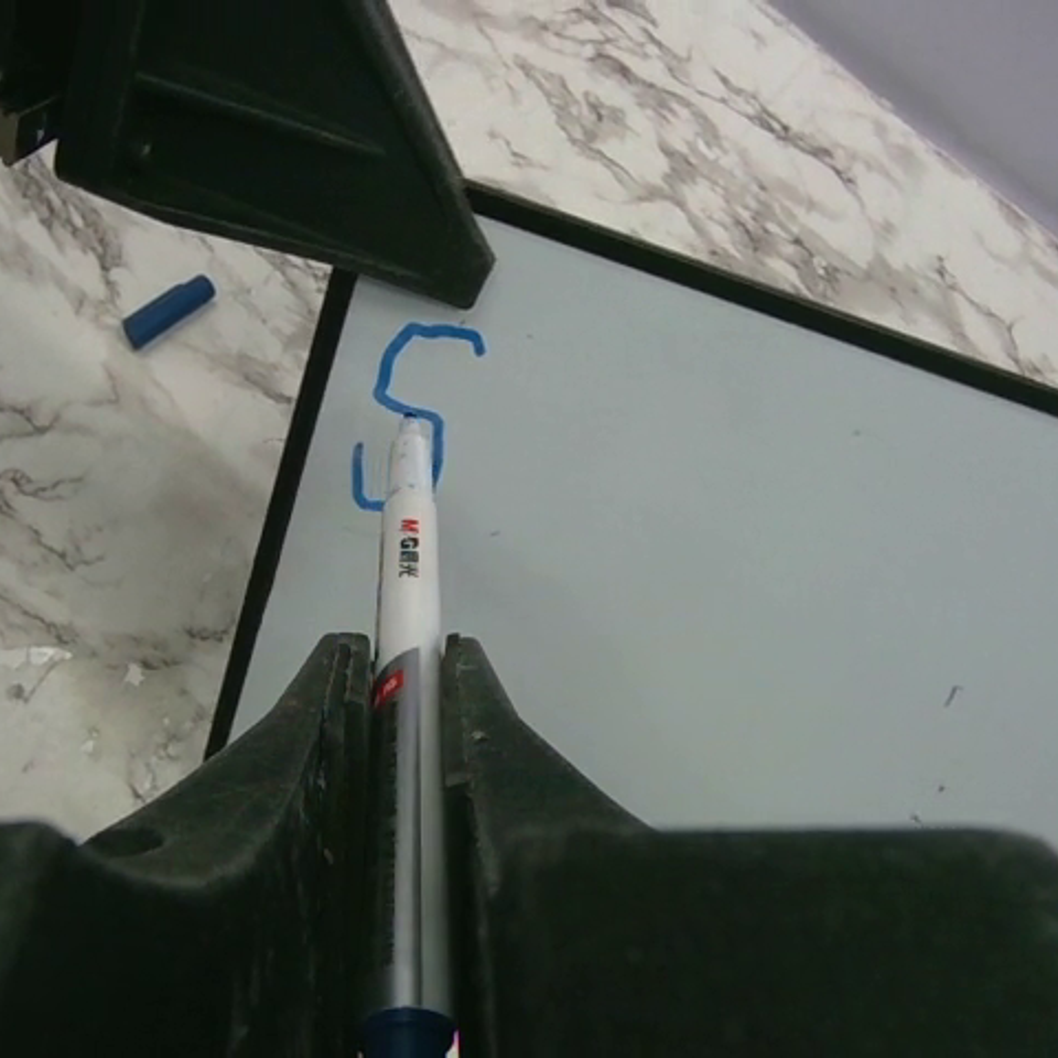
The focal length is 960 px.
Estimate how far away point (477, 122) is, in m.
0.471
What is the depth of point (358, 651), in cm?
13.7
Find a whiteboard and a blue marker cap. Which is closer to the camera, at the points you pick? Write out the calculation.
Whiteboard: pixel (849, 600), depth ≈ 24.6 cm
Blue marker cap: pixel (155, 318), depth ≈ 37.5 cm
Comparison: 24.6 < 37.5
Closer to the camera: whiteboard
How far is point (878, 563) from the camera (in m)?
0.240
